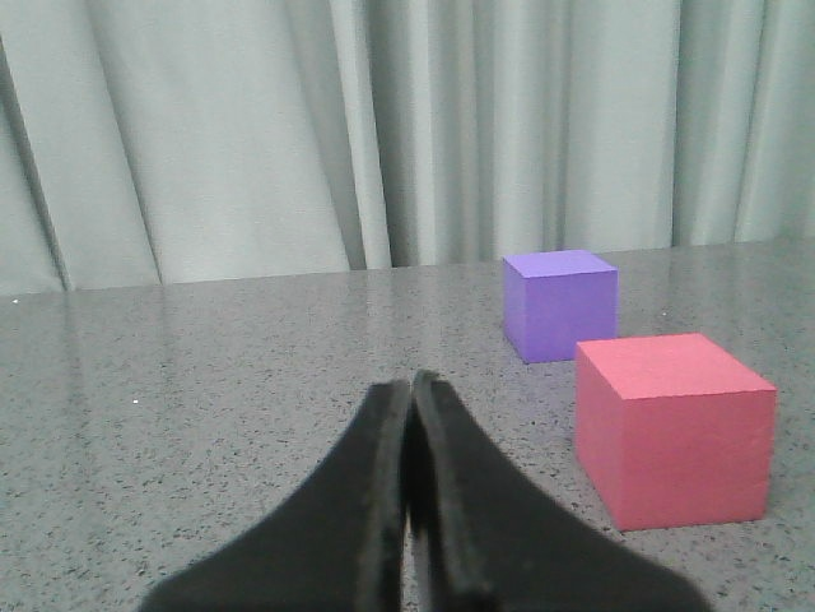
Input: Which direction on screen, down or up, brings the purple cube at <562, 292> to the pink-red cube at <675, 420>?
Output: down
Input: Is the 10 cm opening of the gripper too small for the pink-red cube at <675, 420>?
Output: no
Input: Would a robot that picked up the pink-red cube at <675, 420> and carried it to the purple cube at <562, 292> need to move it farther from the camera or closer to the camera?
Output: farther
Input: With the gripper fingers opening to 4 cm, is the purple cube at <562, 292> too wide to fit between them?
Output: yes
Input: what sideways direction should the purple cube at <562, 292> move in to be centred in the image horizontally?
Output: left
